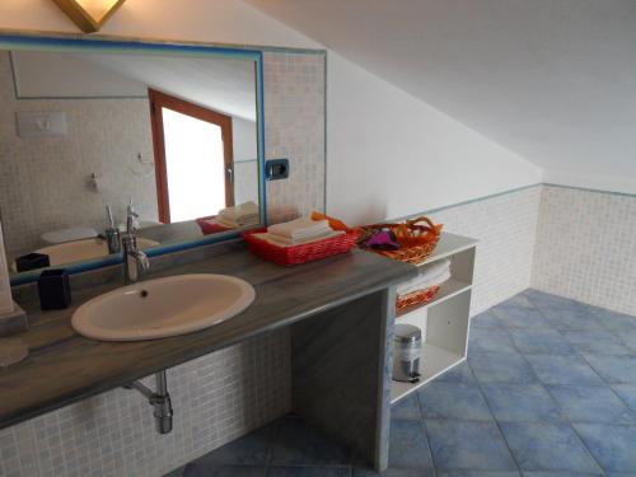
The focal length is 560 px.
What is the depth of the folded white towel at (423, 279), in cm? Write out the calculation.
Edges: (397, 287), (450, 269)
Physical size ≈ 24.8 cm
Apparent size = sqrt((450 - 397)^2 + (287 - 269)^2) = 56 px
Distance from the camera = focal length * physical size / apparent size = 560 * 24.8 / 56 = 248.0 cm
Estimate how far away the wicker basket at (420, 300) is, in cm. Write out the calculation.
Edges: (396, 304), (440, 289)
Physical size ≈ 20.7 cm
Apparent size = sqrt((440 - 396)^2 + (304 - 289)^2) = 46 px
Distance from the camera = focal length * physical size / apparent size = 560 * 20.7 / 46 = 252.0 cm
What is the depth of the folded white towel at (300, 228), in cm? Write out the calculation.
Edges: (268, 233), (329, 224)
Physical size ≈ 21.8 cm
Apparent size = sqrt((329 - 268)^2 + (233 - 224)^2) = 62 px
Distance from the camera = focal length * physical size / apparent size = 560 * 21.8 / 62 = 196.9 cm
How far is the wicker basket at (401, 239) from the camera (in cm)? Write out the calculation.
Edges: (360, 228), (435, 249)
Physical size ≈ 32.8 cm
Apparent size = sqrt((435 - 360)^2 + (249 - 228)^2) = 78 px
Distance from the camera = focal length * physical size / apparent size = 560 * 32.8 / 78 = 235.5 cm
